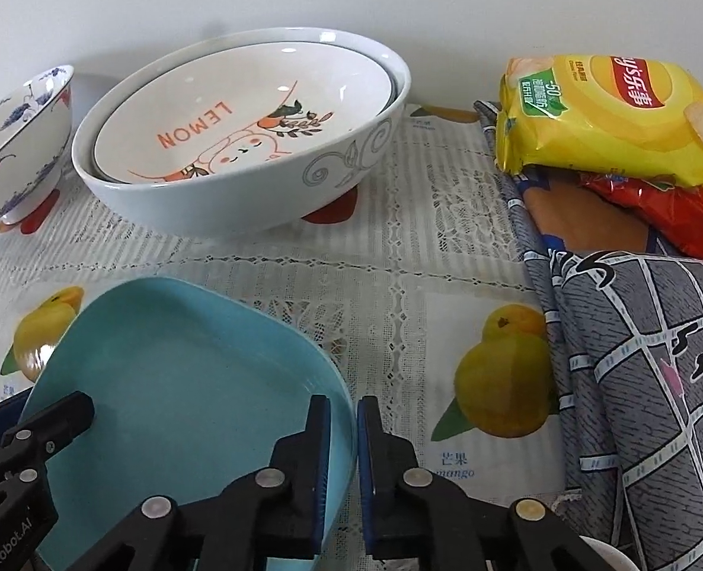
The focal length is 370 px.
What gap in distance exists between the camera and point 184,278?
178 mm

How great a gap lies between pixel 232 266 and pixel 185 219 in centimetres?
4.2

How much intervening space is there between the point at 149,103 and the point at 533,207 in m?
0.266

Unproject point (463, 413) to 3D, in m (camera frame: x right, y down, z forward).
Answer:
(0.049, 0.055, 0.147)

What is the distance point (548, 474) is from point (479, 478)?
0.115ft

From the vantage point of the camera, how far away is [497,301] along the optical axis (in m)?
0.173

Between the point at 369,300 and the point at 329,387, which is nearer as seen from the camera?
the point at 329,387

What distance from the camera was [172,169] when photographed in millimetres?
212

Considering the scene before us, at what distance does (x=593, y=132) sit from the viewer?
16.8 cm

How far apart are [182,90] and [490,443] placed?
0.296 meters

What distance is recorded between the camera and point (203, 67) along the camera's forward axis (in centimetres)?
22.5

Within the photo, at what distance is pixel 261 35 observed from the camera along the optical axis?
229mm

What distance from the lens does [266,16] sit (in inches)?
9.20

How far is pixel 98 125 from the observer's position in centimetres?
17.3

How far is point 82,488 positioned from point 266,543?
13.4cm

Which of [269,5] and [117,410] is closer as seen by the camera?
[117,410]

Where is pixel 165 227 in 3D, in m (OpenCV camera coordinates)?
(-0.088, -0.029, 0.157)

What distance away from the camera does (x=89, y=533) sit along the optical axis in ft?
0.345

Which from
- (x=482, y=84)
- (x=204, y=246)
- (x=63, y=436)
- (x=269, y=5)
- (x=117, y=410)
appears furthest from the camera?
(x=482, y=84)

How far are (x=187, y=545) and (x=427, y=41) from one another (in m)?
0.339

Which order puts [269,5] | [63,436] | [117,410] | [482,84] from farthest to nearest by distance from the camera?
[482,84]
[269,5]
[117,410]
[63,436]

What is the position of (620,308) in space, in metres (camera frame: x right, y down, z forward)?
(0.110, 0.007, 0.119)

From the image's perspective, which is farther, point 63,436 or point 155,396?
point 155,396
